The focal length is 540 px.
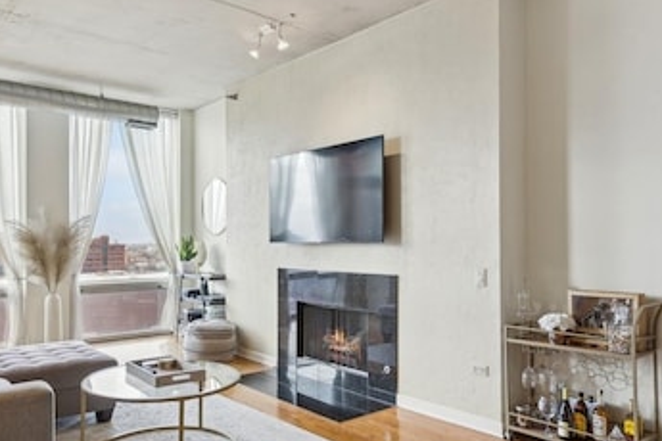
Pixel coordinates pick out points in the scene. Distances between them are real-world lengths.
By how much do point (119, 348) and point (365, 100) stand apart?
12.8 ft

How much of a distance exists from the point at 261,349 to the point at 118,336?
77.9 inches

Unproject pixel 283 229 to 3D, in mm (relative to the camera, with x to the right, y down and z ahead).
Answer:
(-462, 87, 5022)

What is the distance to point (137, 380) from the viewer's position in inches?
118

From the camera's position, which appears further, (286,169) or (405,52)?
(286,169)

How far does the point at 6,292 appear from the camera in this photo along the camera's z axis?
5.38 meters

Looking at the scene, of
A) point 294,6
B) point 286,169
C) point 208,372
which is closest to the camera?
point 208,372

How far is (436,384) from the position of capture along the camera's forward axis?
3839 millimetres

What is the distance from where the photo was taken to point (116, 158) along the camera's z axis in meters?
6.36

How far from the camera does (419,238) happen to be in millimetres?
3984

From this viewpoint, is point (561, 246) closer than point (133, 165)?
Yes

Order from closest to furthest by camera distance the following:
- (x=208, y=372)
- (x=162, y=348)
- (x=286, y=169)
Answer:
1. (x=208, y=372)
2. (x=286, y=169)
3. (x=162, y=348)

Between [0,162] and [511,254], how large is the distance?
4.98 m

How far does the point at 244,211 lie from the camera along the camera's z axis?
569 cm

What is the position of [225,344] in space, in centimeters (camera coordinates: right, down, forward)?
(-111, 129, 552)

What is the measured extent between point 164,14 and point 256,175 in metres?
1.88

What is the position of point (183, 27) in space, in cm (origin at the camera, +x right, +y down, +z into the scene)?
(-118, -152, 427)

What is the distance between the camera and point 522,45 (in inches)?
147

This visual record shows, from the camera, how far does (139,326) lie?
6.47m

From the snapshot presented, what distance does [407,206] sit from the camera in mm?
4067

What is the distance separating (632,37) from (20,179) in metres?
5.50

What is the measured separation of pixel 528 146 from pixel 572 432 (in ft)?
5.88

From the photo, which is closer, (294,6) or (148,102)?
(294,6)
